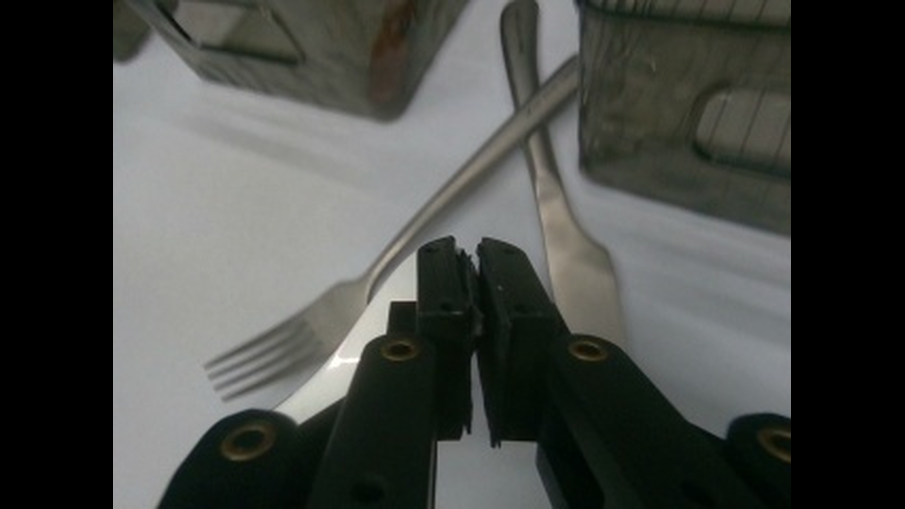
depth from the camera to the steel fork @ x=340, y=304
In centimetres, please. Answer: 18.1 cm
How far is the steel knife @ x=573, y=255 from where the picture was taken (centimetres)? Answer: 16.3 cm
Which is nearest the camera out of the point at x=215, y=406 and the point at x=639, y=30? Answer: The point at x=639, y=30
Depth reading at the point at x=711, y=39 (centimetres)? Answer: 10.2 cm
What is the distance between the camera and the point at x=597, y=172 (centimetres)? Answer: 16.8 cm
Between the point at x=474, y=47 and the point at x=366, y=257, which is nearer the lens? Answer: The point at x=366, y=257
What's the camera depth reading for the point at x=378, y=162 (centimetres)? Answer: 20.9 cm
